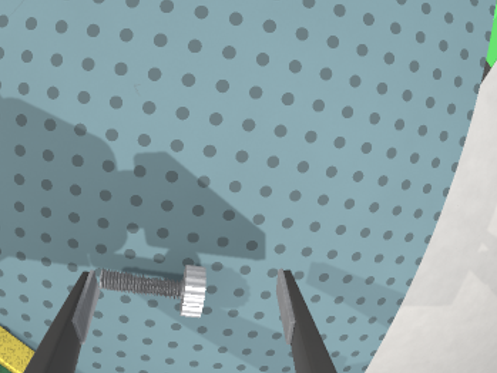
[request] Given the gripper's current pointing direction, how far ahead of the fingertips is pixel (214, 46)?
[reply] 0.9 inches along the approach axis.
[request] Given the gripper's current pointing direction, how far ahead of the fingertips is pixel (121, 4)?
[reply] 0.9 inches along the approach axis.
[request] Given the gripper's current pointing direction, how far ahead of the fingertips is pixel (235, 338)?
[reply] 0.4 inches along the approach axis.
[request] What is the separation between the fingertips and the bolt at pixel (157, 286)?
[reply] My estimate: 0.4 inches.
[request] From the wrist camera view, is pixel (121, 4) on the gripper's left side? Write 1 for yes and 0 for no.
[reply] 1
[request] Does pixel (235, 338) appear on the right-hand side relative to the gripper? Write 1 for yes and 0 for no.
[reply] 1
